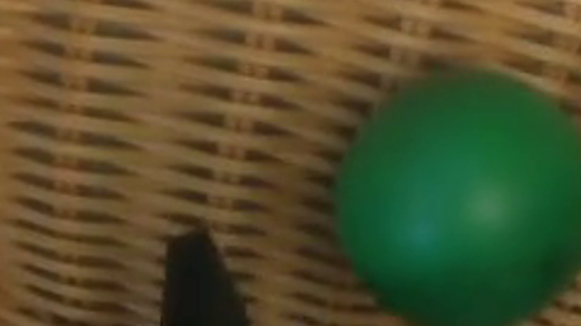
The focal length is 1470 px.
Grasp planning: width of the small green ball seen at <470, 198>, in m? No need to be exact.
0.04

